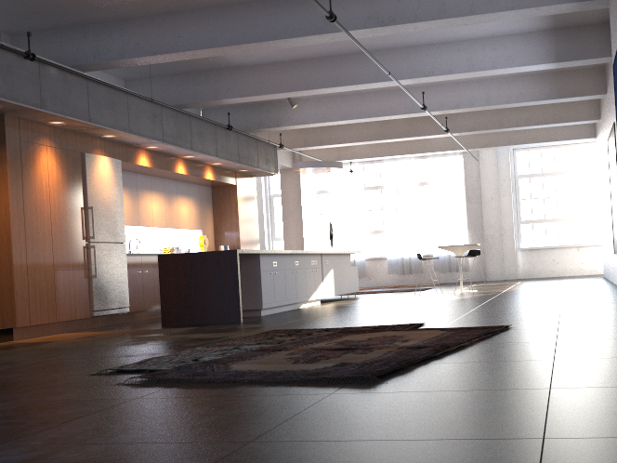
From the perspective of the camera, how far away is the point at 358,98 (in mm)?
15907

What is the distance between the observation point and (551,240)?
23.1 meters

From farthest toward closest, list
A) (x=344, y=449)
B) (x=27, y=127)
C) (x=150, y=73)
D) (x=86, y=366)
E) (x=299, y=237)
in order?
(x=299, y=237) → (x=150, y=73) → (x=27, y=127) → (x=86, y=366) → (x=344, y=449)

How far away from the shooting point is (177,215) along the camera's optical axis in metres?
15.5

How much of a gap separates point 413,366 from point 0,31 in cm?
841

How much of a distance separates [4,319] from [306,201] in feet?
42.6

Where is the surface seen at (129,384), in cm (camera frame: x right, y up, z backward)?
(-110, -95, -518)

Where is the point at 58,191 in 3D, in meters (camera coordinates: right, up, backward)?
(-3.26, 0.52, -11.14)

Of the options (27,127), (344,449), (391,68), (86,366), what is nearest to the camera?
(344,449)

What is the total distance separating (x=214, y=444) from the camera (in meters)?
3.15

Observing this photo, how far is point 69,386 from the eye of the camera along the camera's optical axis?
530 centimetres

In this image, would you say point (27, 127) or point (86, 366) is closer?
point (86, 366)

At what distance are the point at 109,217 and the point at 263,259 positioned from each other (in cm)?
228

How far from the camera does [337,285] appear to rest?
15830 mm

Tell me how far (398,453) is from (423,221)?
21583 mm

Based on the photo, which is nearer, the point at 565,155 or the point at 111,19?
the point at 111,19

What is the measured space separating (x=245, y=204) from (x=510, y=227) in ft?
30.3

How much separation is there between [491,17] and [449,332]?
439cm

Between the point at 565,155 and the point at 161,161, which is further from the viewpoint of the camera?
the point at 565,155

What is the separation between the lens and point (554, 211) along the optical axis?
75.8ft

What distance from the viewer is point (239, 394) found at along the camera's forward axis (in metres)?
4.41

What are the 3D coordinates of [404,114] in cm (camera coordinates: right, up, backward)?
(183, 222, -1564)

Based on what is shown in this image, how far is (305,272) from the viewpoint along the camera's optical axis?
13974 millimetres
